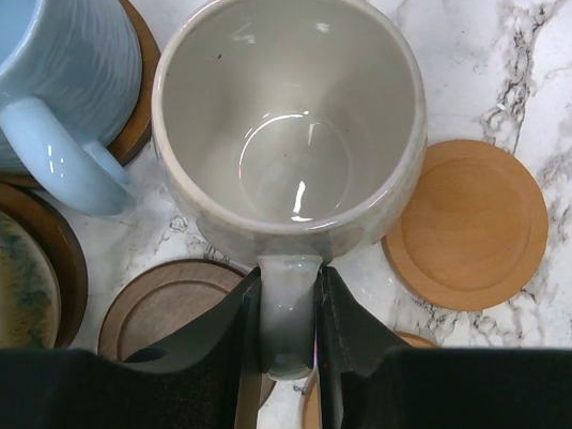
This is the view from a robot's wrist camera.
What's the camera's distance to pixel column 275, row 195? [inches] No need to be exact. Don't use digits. seven inches
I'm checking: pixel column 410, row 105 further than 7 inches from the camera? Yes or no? no
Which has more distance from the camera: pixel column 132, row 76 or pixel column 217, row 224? pixel column 132, row 76
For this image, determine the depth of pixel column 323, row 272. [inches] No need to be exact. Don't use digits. five inches
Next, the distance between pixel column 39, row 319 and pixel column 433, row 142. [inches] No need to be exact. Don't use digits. eight inches
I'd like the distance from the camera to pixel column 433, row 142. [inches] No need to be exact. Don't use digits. nine inches
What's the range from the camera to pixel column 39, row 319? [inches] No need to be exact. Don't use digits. six inches
